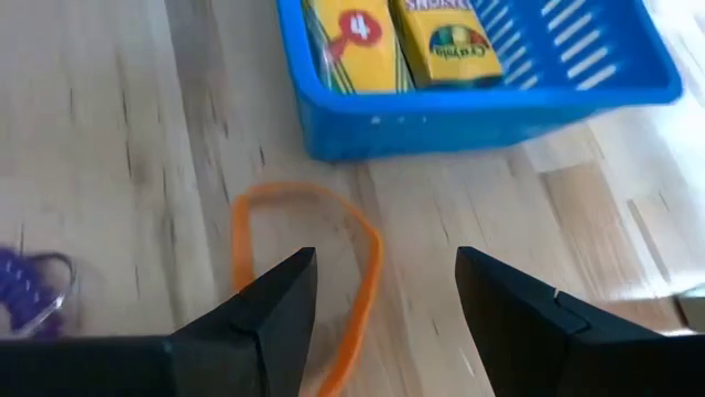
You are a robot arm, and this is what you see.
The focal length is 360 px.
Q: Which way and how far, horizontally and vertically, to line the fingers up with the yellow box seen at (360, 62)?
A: Needs 1.0 cm left and 5.6 cm up to point at the yellow box seen at (360, 62).
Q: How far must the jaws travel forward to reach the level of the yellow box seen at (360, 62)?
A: 2.6 cm more.
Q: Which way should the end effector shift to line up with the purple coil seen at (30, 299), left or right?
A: Confirmed: left.
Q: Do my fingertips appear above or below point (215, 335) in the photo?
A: In the photo, the fingertips are above point (215, 335).
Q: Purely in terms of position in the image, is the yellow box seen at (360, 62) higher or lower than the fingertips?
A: In the image, the yellow box seen at (360, 62) appears higher than the fingertips.
